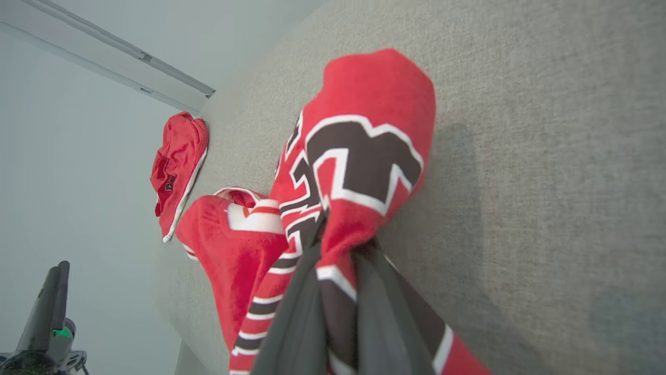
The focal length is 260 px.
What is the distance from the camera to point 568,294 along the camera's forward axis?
9.2 cm

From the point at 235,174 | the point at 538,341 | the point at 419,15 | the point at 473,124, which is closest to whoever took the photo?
the point at 538,341

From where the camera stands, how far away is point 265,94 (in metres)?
0.327

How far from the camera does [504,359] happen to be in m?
0.101

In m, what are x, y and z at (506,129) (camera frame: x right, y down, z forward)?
(0.082, -0.026, 0.120)

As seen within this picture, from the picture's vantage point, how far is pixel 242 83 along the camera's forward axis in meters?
0.412

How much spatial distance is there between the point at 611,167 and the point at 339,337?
0.116 meters

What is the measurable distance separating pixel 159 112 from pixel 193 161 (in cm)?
69.7

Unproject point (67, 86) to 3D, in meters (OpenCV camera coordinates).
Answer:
(-0.826, -0.311, 0.760)

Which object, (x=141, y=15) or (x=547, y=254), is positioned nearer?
(x=547, y=254)

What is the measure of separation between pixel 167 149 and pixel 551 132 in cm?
59.0

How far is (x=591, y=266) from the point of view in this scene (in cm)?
8.9

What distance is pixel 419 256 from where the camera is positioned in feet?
0.438

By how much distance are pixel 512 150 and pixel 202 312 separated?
36.1 cm

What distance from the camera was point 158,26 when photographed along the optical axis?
0.762 metres

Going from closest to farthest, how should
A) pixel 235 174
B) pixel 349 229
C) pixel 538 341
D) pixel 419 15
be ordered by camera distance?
1. pixel 349 229
2. pixel 538 341
3. pixel 419 15
4. pixel 235 174

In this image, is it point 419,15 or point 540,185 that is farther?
point 419,15

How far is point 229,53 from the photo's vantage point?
0.837 metres

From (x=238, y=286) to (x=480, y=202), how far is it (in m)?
0.127

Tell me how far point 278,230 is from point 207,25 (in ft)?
2.779

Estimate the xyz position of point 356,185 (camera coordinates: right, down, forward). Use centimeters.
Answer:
(0.7, 0.0, 7.3)

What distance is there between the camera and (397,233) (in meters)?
0.145
